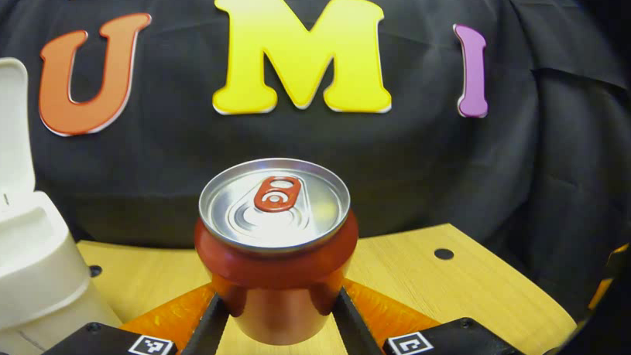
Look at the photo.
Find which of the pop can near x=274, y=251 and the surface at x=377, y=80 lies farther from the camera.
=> I'd go with the surface at x=377, y=80.
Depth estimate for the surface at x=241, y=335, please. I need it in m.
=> 0.310 metres, roughly.
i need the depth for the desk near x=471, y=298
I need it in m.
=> Somewhere near 0.371 metres.
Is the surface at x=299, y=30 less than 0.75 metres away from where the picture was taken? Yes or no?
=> yes
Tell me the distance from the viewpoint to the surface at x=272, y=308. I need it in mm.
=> It's about 87 millimetres away.
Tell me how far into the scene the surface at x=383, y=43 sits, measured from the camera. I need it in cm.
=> About 43.5 centimetres.
